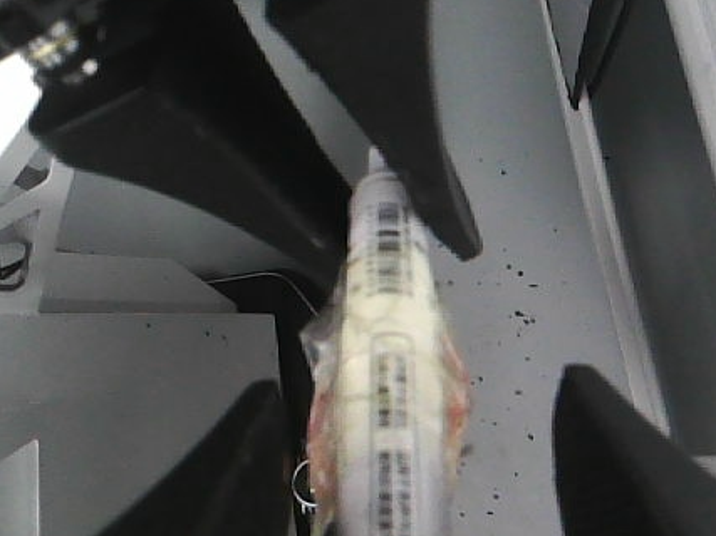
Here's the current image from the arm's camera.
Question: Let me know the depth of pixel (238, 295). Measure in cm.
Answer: Around 103.4 cm.

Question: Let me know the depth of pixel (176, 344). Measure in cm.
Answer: Around 75.3 cm.

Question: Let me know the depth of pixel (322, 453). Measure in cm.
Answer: Around 11.4 cm.

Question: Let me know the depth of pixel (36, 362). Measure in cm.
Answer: Around 58.4 cm.

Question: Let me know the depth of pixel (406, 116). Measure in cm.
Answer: Around 12.2 cm.

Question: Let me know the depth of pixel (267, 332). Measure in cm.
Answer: Around 94.9 cm.

